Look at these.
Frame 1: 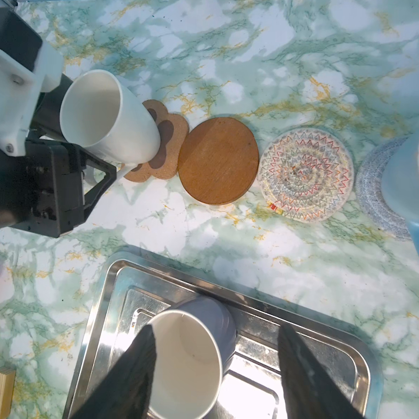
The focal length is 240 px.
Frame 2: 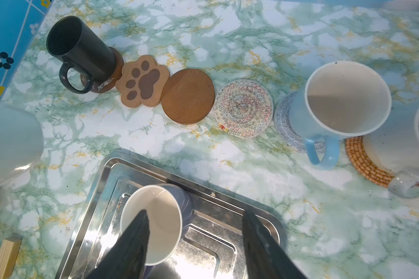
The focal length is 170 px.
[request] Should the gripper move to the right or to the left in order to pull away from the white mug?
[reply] Left
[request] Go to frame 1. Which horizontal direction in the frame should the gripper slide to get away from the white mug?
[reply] Right
